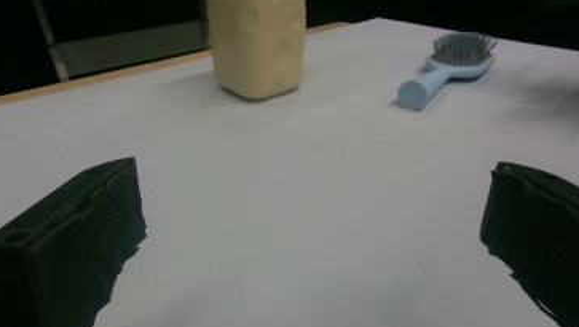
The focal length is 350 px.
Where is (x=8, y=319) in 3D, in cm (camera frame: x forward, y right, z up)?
(5.7, -4.7, -2.6)

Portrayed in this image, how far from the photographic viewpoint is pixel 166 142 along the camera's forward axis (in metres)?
0.30

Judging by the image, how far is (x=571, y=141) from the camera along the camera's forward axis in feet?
1.01

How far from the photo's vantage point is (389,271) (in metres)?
0.19

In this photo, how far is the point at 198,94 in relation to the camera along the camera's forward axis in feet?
1.28

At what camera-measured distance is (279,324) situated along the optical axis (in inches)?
6.30

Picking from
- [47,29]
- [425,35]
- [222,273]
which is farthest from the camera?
[47,29]

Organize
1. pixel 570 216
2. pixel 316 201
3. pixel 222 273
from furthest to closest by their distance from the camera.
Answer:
1. pixel 316 201
2. pixel 222 273
3. pixel 570 216

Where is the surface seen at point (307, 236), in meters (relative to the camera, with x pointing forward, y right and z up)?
(0.207, 0.010, -0.044)

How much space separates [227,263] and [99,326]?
0.07 meters

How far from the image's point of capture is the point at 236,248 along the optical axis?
199 mm

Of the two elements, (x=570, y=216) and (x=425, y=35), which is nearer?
(x=570, y=216)

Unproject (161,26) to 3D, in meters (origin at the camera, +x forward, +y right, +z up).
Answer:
(1.823, -0.685, 0.736)

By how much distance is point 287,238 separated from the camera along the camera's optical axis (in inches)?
8.11

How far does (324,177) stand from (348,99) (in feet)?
0.50

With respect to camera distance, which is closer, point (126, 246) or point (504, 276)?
point (126, 246)

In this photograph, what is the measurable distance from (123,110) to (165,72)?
122 mm

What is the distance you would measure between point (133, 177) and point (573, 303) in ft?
0.33

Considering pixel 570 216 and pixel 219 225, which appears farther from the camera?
pixel 219 225

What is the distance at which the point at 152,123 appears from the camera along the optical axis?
0.33 meters

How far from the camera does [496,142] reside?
30.4 centimetres

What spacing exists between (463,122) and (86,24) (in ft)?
5.78

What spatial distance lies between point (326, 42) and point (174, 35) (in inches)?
61.51
